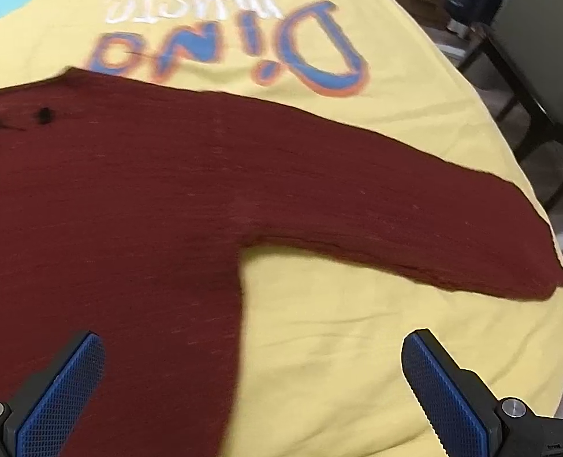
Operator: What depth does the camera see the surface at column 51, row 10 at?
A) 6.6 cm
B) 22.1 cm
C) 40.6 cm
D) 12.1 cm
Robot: C)
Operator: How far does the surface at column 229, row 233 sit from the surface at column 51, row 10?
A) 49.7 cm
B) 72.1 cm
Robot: A)
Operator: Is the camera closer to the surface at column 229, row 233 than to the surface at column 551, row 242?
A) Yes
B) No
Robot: A)
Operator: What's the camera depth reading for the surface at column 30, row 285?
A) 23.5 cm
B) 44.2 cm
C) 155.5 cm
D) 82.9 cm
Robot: A)
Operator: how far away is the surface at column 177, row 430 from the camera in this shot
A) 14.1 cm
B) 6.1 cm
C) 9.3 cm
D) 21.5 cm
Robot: D)
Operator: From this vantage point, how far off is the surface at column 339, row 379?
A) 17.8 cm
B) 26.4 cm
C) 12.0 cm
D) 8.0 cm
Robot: B)
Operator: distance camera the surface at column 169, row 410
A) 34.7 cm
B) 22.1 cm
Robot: B)
